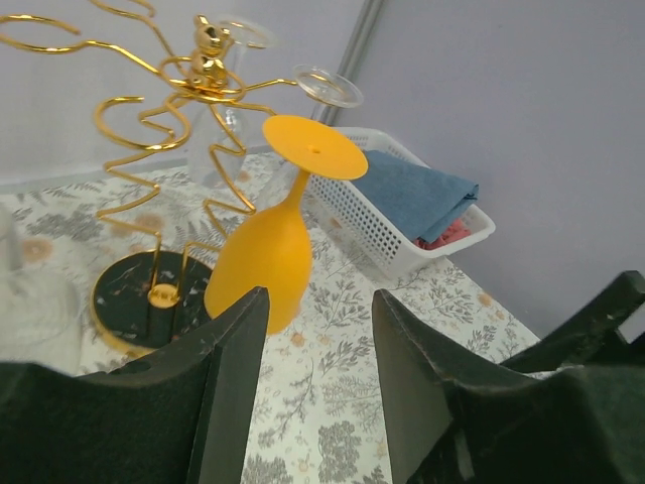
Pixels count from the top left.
real distance the surface at (501, 273) to the surface at (31, 308): 76.9 centimeters.
real distance the surface at (22, 306) to the surface at (311, 360): 33.6 centimeters.
real distance the surface at (267, 266) to the surface at (324, 238): 40.3 centimeters.
the surface at (267, 266) depth estimate: 29.5 centimeters.
camera range to the surface at (31, 308): 23.7 centimeters.
